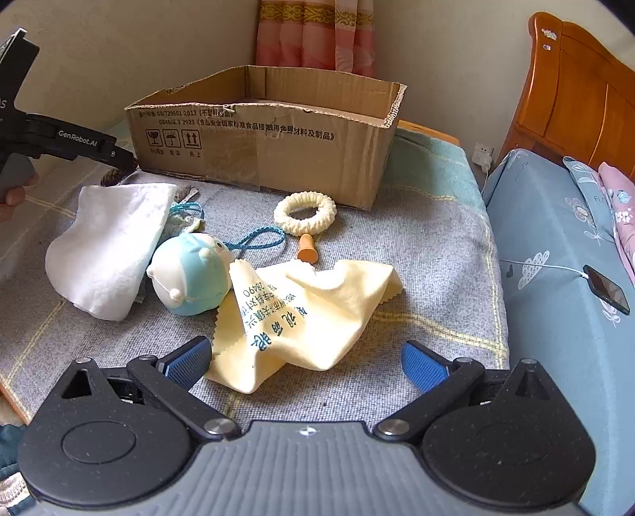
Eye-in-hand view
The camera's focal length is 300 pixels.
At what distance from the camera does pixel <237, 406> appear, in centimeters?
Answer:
13.5 centimeters
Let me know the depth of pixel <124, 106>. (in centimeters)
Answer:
40.1 centimeters
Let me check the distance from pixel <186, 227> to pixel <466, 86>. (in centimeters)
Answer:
125.0 centimeters
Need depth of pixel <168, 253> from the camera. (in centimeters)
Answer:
14.4 centimeters
